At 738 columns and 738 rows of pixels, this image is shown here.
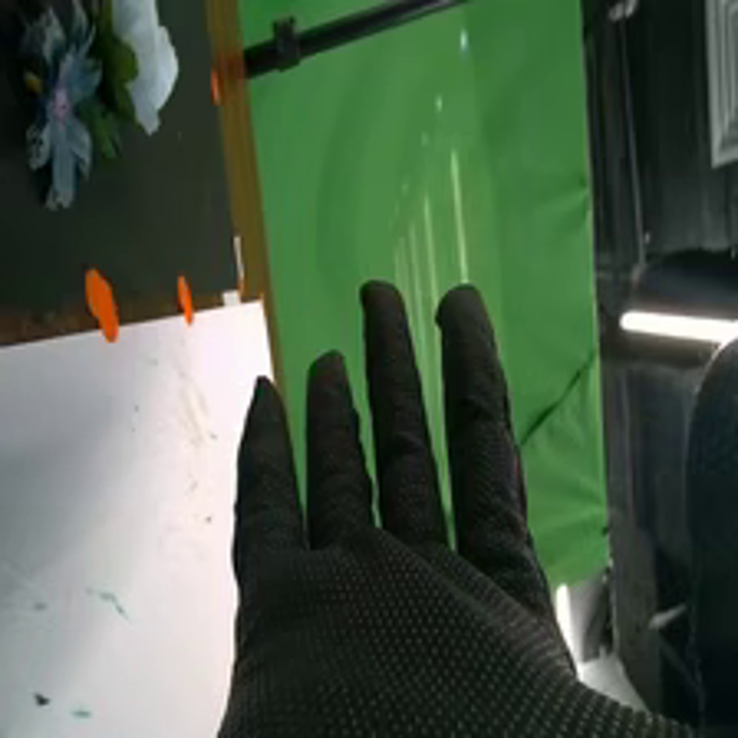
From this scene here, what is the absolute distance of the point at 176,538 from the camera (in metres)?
0.24

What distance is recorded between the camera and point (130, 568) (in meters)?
0.19

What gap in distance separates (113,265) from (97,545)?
89mm

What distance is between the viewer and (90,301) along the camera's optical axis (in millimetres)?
188

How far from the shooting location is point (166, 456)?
0.24 metres

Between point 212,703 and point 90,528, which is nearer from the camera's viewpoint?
point 90,528

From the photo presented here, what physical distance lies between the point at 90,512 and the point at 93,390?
34mm

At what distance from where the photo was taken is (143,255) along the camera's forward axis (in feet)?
0.79

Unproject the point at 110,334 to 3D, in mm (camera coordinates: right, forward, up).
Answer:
(-142, 200, 10)

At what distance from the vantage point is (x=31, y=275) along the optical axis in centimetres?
15.5

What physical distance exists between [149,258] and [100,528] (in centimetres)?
11.2

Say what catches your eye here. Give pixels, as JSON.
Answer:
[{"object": "blue flower", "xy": [64, 103]}, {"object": "white flower", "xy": [149, 64]}]

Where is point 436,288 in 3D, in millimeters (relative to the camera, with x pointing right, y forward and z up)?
(120, 704, 83)

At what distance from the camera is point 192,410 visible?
11.25 inches

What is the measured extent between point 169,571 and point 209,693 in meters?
0.06

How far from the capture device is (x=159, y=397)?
0.795 ft
